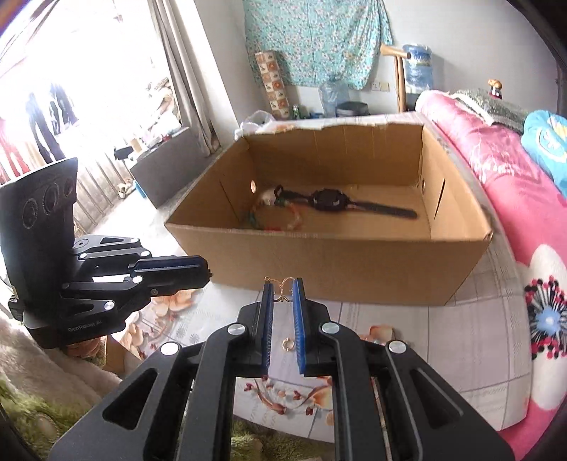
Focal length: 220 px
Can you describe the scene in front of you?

An open brown box with a few items inside, including something dark with a long strap, sits on a light surface with a tile-like grid and floral designs. My black gripper fingers reach toward it from the bottom, and another black device is at the left. Behind are a bright opening with a curtain, clear water jugs near a teal patterned cloth, and pink floral bedding on the right.

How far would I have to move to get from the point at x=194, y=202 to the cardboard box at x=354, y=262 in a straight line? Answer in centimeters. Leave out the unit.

20.0

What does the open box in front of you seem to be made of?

It seems to be made of brown cardboard.

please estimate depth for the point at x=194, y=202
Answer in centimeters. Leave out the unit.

25.6

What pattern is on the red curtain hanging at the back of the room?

The patterned cloth hanging at the back is teal, not red, and it has a floral-looking print.

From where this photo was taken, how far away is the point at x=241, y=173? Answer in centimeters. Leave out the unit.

34.8

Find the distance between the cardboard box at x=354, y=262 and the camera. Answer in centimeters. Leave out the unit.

15.7

